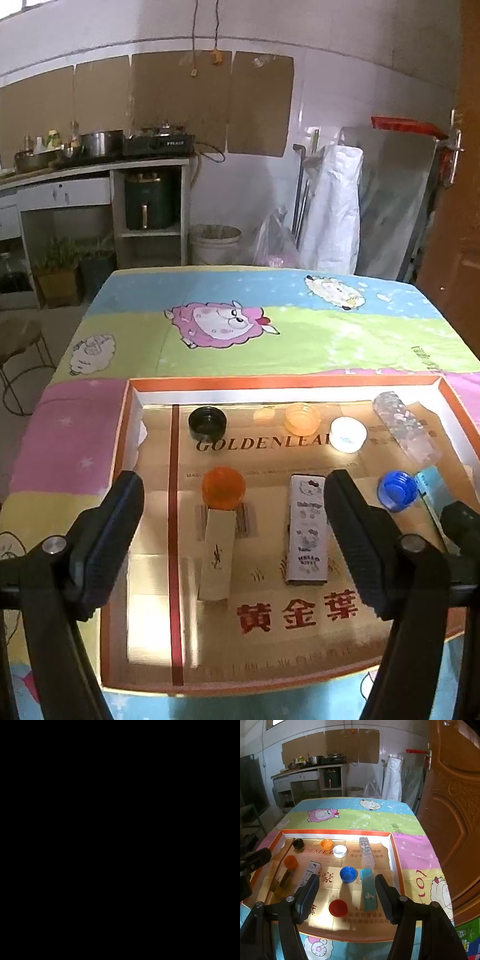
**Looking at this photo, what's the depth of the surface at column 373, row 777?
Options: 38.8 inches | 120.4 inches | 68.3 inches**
68.3 inches

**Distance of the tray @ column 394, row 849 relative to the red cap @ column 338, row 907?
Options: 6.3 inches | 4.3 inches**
6.3 inches

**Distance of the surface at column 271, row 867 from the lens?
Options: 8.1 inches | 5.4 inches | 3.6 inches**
8.1 inches

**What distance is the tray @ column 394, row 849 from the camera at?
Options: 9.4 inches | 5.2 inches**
9.4 inches

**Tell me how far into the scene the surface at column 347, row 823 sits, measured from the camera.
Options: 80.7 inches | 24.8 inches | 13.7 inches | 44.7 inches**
13.7 inches

